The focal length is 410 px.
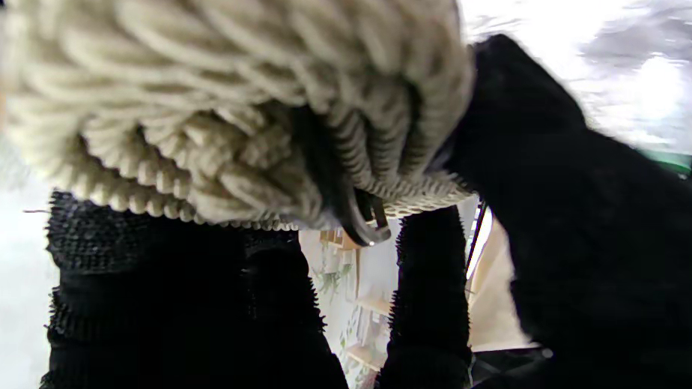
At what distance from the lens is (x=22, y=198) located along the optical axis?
0.43 m

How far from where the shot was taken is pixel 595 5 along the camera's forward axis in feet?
1.15

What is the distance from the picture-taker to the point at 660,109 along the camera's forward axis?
584 millimetres

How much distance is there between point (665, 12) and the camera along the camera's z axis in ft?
1.12

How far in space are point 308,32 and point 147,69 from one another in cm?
2.0

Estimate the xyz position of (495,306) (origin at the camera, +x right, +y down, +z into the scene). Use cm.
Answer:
(86.5, 65.5, 257.4)

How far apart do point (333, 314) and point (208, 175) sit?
1.02 meters

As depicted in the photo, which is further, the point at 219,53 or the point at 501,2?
the point at 501,2

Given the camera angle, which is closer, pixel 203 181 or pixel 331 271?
pixel 203 181

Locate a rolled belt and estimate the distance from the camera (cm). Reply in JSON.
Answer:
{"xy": [231, 60], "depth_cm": 4.8}

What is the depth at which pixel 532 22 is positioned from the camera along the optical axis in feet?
1.32

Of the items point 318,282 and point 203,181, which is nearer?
point 203,181

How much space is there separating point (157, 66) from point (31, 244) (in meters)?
0.54

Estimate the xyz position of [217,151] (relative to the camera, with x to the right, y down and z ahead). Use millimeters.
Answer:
(-20, -7, 60)

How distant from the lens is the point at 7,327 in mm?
441

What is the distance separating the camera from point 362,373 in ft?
4.13

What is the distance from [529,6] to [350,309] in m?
0.89

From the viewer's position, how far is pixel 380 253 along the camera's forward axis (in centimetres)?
122.5
